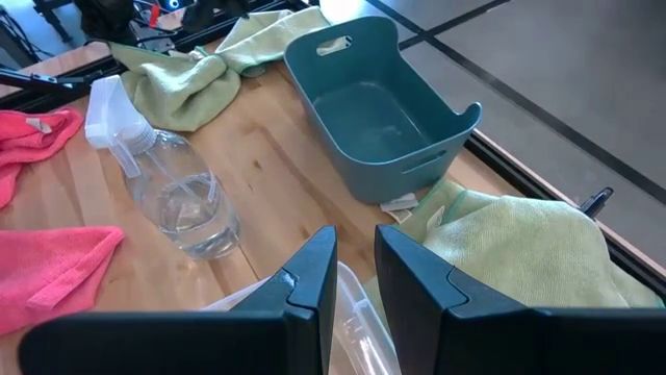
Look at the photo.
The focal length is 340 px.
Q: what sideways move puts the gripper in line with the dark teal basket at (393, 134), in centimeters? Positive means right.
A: 8.5
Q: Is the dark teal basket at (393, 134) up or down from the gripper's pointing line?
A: down
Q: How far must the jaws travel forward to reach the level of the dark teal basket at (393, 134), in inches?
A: 17.0
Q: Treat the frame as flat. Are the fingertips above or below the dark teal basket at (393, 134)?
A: below
